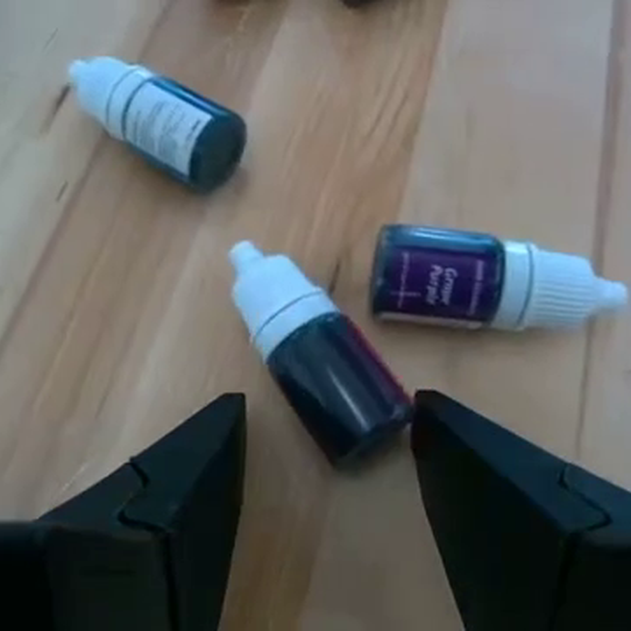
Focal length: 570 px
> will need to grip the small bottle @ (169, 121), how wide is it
0.7 inches.
